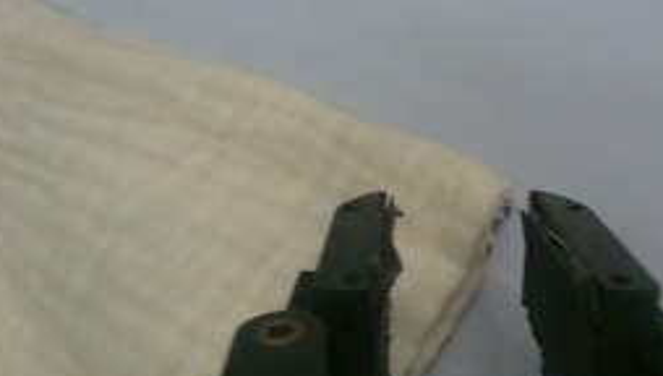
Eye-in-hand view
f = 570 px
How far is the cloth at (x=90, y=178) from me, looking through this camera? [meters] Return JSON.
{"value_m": 0.161}
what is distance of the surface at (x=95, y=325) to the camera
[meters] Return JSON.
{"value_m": 0.125}
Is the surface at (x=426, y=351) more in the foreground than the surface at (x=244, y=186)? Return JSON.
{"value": true}
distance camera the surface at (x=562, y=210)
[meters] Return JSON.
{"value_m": 0.089}
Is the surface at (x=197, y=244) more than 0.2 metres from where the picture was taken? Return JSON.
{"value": false}
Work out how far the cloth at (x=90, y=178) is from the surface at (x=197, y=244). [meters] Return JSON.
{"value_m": 0.045}
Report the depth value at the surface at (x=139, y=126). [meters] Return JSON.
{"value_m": 0.168}
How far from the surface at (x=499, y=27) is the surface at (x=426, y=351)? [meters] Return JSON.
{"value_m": 0.099}
